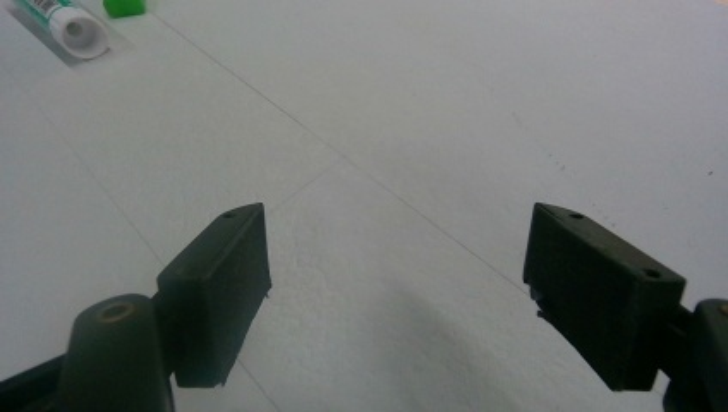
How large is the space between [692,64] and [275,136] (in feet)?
0.854

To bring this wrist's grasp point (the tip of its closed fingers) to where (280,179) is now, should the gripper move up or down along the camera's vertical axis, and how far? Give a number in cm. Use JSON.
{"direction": "up", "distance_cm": 1.9}

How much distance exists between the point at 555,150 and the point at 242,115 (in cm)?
16.4

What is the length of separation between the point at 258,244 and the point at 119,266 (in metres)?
0.095

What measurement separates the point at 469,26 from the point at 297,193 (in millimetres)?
175

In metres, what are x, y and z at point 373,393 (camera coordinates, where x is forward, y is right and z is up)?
(0.126, 0.003, -0.064)

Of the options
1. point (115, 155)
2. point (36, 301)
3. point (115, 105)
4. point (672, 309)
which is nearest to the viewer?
point (672, 309)

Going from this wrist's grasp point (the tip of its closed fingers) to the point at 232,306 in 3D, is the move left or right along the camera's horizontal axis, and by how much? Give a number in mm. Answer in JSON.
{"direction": "left", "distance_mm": 35}

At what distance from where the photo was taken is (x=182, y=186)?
173 mm

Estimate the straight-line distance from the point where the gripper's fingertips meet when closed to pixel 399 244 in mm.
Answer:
47

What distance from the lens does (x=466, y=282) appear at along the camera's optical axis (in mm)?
149

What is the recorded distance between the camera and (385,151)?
0.187 meters

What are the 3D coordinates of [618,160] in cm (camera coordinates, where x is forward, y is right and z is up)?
(18.7, 12.9, 2.3)

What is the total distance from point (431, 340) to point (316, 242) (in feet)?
0.197

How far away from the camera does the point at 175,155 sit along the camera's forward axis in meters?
0.184

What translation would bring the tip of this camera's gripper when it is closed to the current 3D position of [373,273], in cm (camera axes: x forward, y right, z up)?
(3.8, -0.5, -2.1)

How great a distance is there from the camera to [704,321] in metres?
0.060

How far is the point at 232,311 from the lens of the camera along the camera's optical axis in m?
0.076

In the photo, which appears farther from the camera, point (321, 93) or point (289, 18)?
point (289, 18)

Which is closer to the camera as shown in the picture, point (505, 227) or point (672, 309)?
point (672, 309)

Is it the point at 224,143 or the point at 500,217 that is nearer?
the point at 500,217

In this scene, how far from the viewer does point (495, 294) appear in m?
0.146

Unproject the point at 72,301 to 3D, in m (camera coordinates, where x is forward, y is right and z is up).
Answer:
(0.142, -0.111, -0.037)

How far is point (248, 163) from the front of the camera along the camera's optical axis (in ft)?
0.596

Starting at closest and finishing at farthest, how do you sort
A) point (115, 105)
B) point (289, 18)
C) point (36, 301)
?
point (36, 301)
point (115, 105)
point (289, 18)

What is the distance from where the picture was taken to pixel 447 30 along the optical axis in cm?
25.0

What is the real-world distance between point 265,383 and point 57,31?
0.227 meters
